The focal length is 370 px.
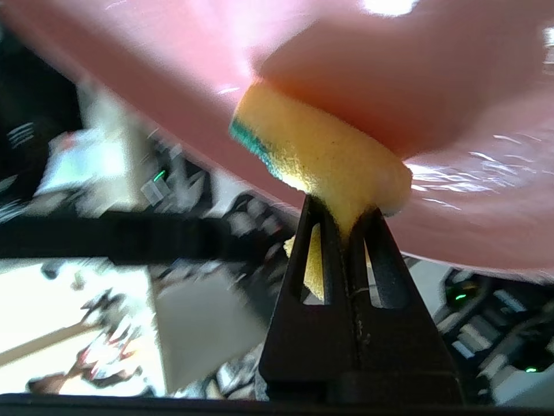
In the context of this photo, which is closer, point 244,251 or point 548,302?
point 244,251

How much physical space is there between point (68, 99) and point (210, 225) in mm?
942

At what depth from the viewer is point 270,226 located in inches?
24.56

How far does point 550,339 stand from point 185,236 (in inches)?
41.14

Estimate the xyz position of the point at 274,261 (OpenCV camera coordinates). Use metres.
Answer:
(-0.003, 0.087, 0.607)

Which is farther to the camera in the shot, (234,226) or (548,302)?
(548,302)

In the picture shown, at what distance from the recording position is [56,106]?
1194 mm

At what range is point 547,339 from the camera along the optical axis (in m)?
0.976

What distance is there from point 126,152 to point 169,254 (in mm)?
736

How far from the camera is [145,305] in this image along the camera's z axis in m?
1.480

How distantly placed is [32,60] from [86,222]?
0.909 meters

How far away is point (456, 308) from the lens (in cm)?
104.8

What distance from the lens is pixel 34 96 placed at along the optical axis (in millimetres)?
1138

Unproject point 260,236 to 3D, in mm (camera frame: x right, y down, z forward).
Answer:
(-26, 46, 611)

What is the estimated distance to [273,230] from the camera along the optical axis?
621 mm

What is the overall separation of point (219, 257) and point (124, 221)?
0.142m

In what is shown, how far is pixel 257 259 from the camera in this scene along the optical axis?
61.7 centimetres

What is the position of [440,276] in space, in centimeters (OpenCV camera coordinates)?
(49.8, 20.8, 109.4)

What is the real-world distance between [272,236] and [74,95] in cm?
95.9

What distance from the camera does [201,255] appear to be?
0.530 meters
